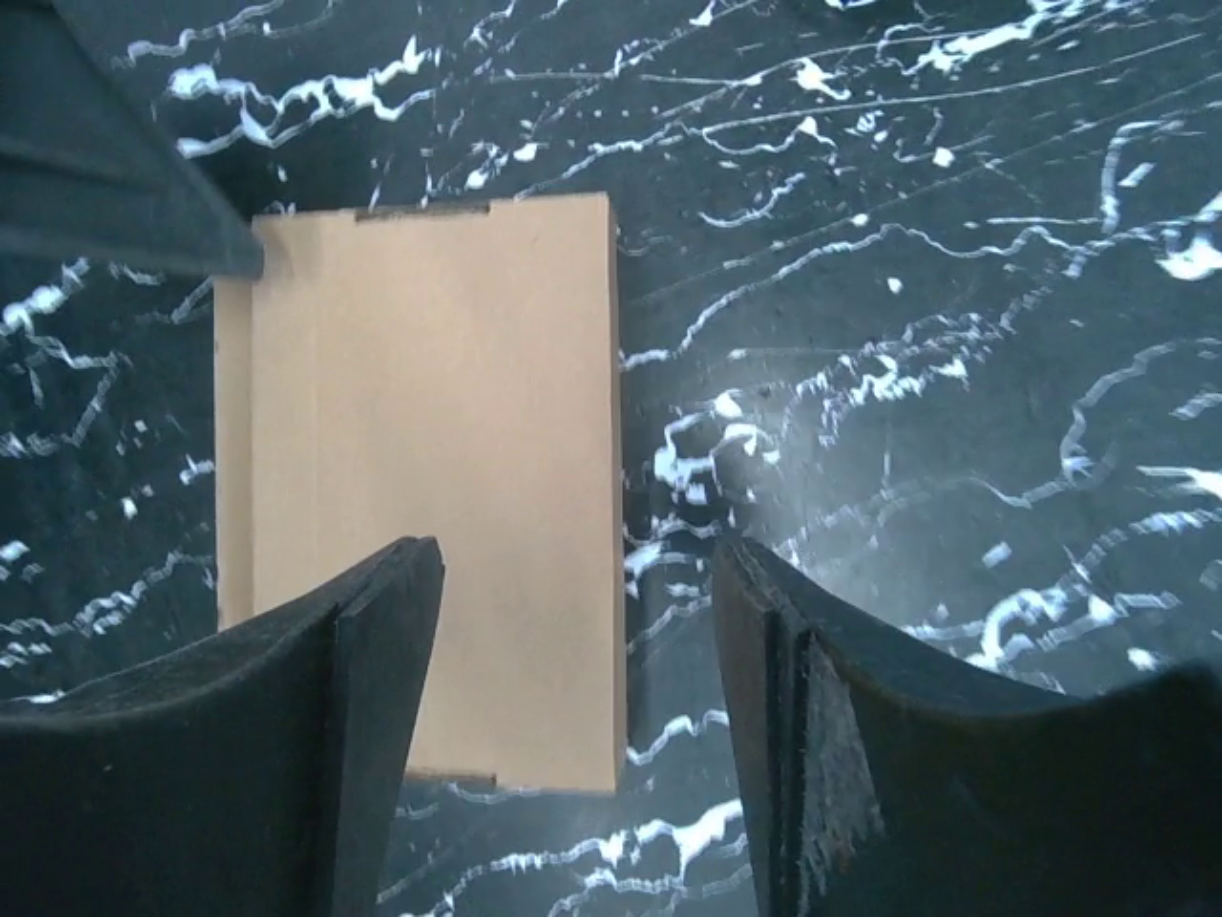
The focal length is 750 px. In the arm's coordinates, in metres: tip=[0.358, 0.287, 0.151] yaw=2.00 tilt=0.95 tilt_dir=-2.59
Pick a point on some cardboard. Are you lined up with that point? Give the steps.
Cardboard: at (417, 363)
Where the gripper would land if it went straight down: (642, 531)
Gap right in the picture ≈ -0.075 m
Gap up in the picture ≈ 0.058 m
Picture right, in the arm's axes = (cos(yaw), sin(yaw)) = (cos(2.00), sin(2.00)) = (-0.416, 0.909)
Picture up, in the arm's axes = (-sin(yaw), cos(yaw)) = (-0.909, -0.416)
Move = gap right × picture right + gap up × picture up = -0.075 × (-0.416, 0.909) + 0.058 × (-0.909, -0.416) = (-0.022, -0.092) m
New position = tip + move = (0.358, 0.287) + (-0.022, -0.092) = (0.336, 0.195) m
Length of the move = √((-0.022)² + (-0.092)²) = 0.095 m
Lined up (within 0.02 m)? 0.095 ≥ 0.02, so no
